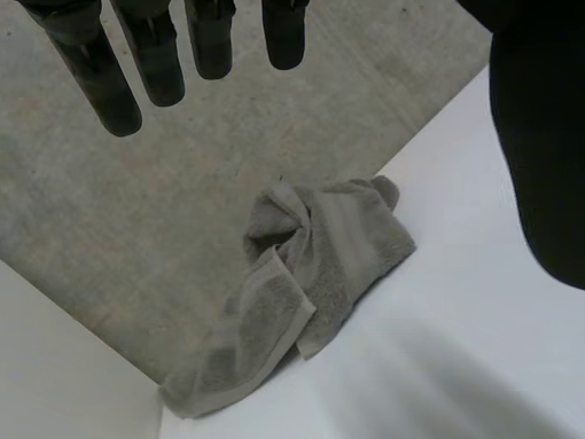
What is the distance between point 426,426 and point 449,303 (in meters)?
0.10

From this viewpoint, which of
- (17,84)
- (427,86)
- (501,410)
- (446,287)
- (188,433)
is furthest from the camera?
(427,86)

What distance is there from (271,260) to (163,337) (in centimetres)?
30.5

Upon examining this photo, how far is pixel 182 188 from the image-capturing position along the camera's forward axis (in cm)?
65.9

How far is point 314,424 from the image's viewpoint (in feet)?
1.13

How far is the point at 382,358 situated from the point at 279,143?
0.41 metres

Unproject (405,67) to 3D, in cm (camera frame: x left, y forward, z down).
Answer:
(-17.3, 69.2, -23.4)

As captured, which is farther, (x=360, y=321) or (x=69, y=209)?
(x=69, y=209)

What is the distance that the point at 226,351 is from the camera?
0.49 metres

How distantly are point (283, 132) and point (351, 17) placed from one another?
7.67 inches

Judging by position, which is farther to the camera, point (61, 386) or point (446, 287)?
point (61, 386)

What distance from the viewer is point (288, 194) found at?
0.50 meters

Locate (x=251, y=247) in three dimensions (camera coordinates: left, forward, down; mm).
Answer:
(49, 544, 33)

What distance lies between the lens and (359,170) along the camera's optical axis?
0.70m

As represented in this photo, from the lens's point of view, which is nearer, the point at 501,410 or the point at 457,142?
the point at 501,410

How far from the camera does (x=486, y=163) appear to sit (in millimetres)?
463

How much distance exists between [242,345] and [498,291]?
25.4cm

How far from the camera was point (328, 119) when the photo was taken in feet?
2.24

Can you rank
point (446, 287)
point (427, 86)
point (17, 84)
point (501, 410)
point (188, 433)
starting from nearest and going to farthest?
point (501, 410), point (446, 287), point (188, 433), point (17, 84), point (427, 86)

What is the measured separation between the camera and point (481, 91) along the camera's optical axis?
64.4 centimetres

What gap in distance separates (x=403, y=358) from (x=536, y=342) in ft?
0.32

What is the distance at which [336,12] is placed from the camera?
2.162ft

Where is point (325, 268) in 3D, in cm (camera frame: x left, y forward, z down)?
(-3.1, 42.3, 4.7)
